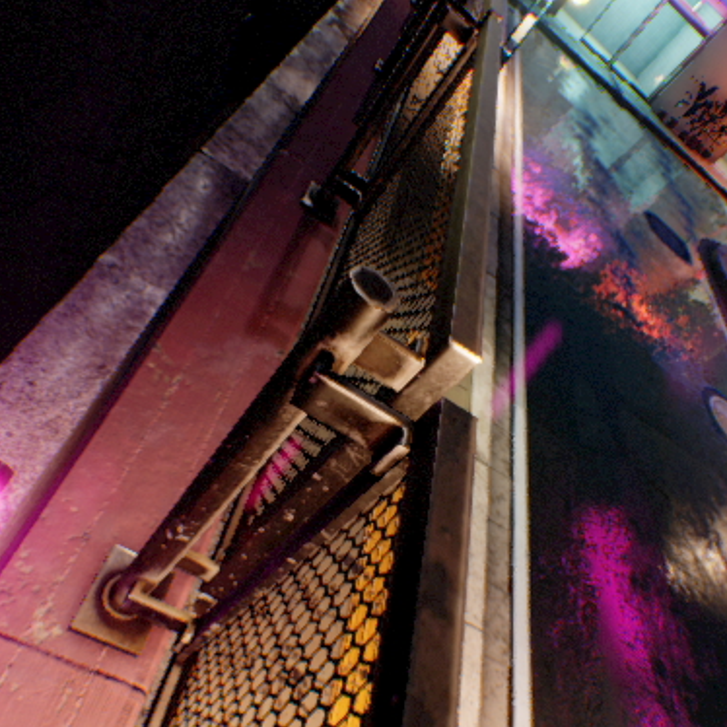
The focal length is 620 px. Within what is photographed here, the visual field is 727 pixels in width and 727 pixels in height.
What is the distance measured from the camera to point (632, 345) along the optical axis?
8.60 m

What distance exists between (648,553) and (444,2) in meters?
4.92

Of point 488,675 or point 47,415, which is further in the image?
point 488,675

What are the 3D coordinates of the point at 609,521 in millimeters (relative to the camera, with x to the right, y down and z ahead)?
(2291, 1487, 5598)

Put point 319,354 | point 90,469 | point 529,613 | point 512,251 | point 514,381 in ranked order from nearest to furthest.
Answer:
point 319,354
point 90,469
point 529,613
point 514,381
point 512,251

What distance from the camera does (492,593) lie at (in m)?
4.20

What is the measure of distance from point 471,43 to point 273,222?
48.2 inches

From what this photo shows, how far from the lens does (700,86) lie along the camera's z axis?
20.4 meters

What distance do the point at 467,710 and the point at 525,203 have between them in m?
7.85

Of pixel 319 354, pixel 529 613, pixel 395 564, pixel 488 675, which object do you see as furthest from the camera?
pixel 529 613

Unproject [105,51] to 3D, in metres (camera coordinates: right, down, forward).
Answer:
(-1.93, -2.31, 5.03)

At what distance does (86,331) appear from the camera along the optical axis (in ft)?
10.5

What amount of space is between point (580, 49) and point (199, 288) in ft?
69.9

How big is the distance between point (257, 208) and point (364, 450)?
2293 mm

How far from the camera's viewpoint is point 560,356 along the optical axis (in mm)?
7113

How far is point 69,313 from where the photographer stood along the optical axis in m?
3.20

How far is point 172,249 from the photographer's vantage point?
12.8 ft

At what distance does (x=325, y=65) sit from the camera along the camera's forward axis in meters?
7.08

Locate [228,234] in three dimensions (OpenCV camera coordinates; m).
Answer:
(-0.63, -0.59, 3.03)

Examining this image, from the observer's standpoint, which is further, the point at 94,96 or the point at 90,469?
the point at 94,96

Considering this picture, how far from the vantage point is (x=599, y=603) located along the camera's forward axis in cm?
480

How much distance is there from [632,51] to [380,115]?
24.4 metres

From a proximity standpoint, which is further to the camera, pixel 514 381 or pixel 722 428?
pixel 722 428
